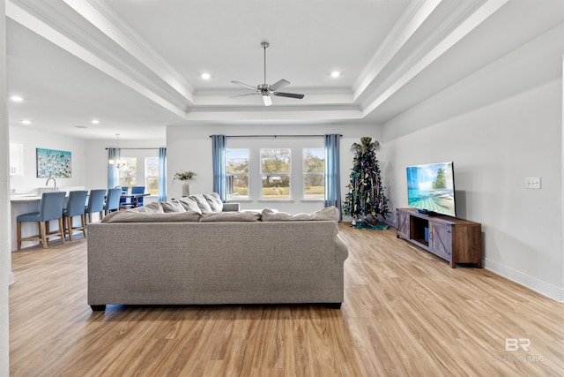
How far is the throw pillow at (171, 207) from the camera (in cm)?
335.2
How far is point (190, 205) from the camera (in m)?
4.051
